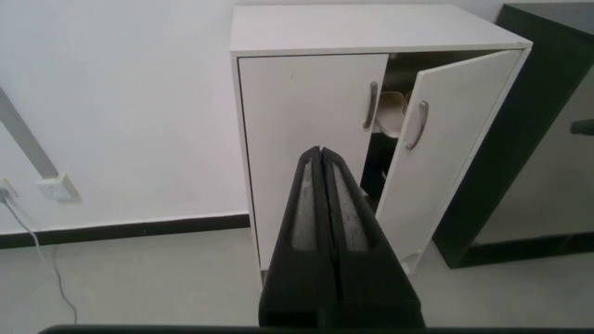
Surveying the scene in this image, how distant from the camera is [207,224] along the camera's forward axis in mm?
1076

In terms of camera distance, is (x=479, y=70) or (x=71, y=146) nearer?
(x=479, y=70)

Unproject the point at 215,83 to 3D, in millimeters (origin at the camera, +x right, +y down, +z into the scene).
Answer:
(-197, -208, 743)

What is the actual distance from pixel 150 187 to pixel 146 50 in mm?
434

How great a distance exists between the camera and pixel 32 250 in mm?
1030

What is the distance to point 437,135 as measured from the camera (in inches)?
22.52

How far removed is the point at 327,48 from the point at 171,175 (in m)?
0.663

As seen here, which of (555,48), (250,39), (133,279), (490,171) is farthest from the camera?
(133,279)

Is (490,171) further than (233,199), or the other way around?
(233,199)

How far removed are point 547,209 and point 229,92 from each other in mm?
962

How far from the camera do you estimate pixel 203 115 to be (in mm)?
797

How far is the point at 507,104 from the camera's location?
0.711m

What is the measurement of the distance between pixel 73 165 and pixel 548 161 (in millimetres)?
1220

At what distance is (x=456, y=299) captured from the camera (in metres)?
0.978

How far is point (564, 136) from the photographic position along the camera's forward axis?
657 mm

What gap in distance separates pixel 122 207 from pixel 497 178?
1094 millimetres

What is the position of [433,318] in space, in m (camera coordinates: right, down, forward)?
(0.424, 0.464, 0.933)

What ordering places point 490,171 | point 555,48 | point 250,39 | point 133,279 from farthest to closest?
point 133,279 → point 490,171 → point 555,48 → point 250,39

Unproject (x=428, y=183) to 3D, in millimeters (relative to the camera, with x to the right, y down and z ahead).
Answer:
(293, 32, 677)

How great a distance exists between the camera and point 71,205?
94.4 centimetres

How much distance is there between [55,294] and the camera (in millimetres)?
942

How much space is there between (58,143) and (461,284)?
1.284m
